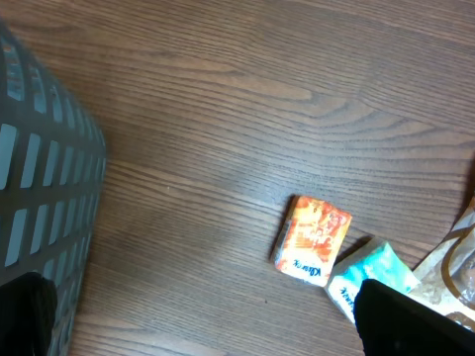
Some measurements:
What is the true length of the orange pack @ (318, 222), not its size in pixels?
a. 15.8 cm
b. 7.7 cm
b
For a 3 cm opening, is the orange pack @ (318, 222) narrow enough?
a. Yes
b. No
b
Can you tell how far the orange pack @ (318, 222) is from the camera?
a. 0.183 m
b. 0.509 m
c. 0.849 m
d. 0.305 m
d
